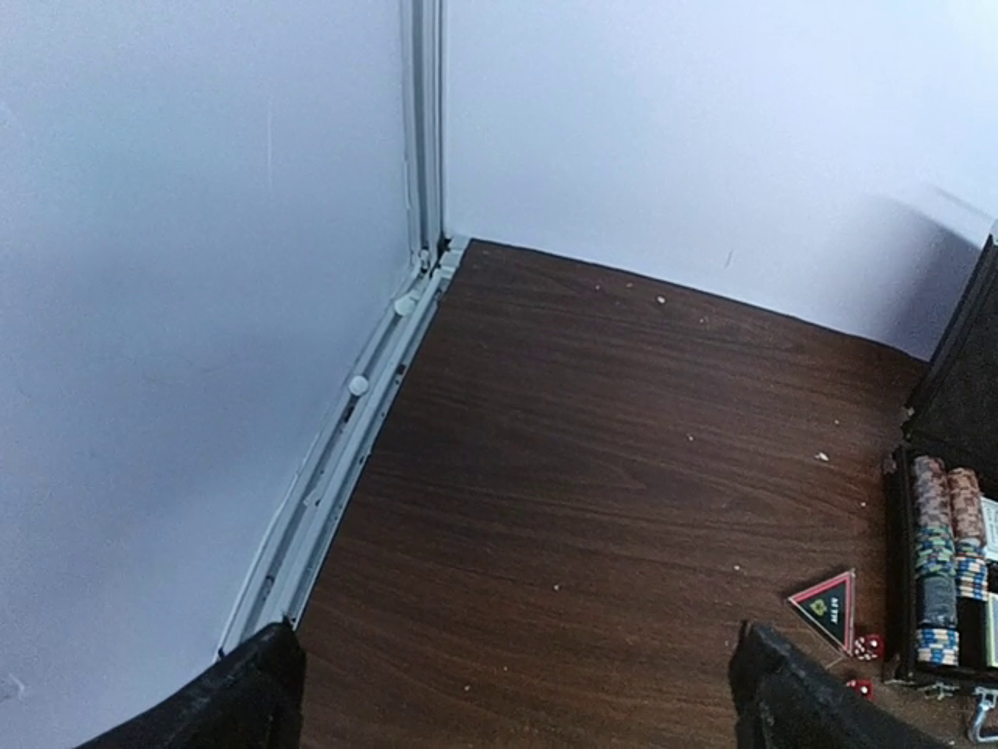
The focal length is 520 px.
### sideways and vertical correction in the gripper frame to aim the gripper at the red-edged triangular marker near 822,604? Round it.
right by 22 centimetres, then down by 18 centimetres

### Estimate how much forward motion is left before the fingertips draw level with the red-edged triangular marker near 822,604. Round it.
16 centimetres

